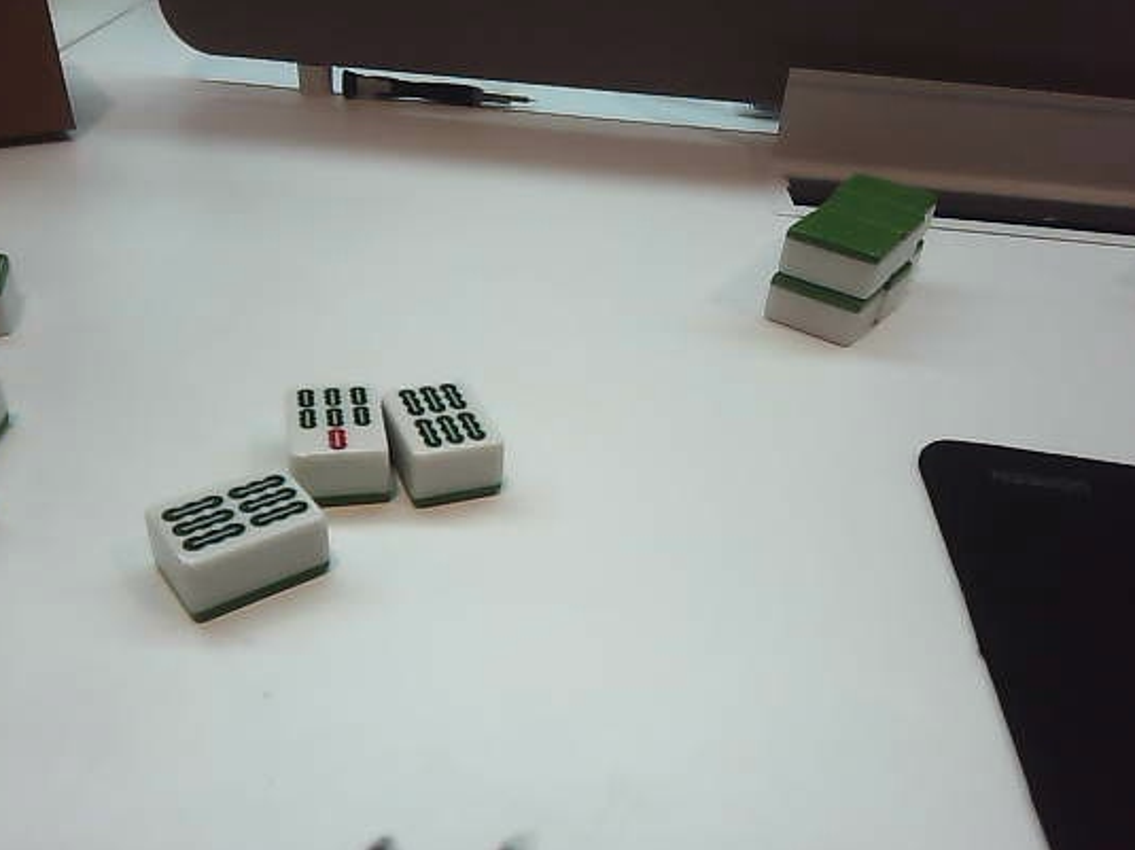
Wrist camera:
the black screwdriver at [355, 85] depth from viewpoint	69.2 cm.
